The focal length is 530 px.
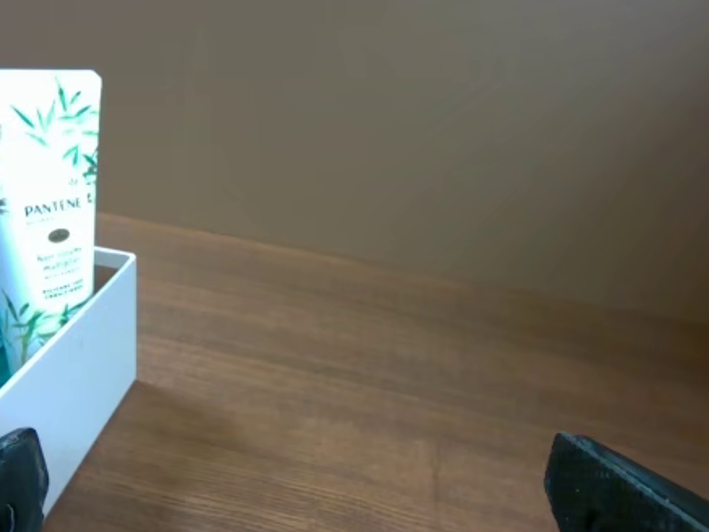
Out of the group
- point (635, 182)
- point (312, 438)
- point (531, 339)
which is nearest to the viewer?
point (312, 438)

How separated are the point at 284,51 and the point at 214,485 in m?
0.42

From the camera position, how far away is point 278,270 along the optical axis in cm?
57.7

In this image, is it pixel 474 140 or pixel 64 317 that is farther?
pixel 474 140

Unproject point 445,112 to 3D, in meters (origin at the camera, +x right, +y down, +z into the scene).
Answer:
(0.094, -0.161, 0.562)

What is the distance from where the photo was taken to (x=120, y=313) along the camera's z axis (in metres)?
0.32

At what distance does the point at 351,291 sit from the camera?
0.56 metres

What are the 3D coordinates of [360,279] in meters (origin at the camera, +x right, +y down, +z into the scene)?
(0.006, 0.015, 0.590)

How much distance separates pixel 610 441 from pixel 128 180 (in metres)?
0.56

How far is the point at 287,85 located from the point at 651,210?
41.6cm

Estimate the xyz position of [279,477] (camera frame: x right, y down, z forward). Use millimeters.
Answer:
(-47, 131, 323)

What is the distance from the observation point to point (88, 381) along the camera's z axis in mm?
285

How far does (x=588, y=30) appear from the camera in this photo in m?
0.52

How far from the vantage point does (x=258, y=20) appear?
20.82 inches

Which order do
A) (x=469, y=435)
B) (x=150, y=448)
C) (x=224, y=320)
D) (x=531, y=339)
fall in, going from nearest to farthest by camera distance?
(x=150, y=448), (x=469, y=435), (x=224, y=320), (x=531, y=339)

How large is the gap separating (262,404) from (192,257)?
24.2 cm

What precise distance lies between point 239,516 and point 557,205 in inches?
18.50

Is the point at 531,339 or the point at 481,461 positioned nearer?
the point at 481,461

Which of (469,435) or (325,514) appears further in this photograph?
(469,435)

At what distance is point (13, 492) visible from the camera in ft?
0.26

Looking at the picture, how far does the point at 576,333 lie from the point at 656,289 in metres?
0.14

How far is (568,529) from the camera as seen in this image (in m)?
0.09

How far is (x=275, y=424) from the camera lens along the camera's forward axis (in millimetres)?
363
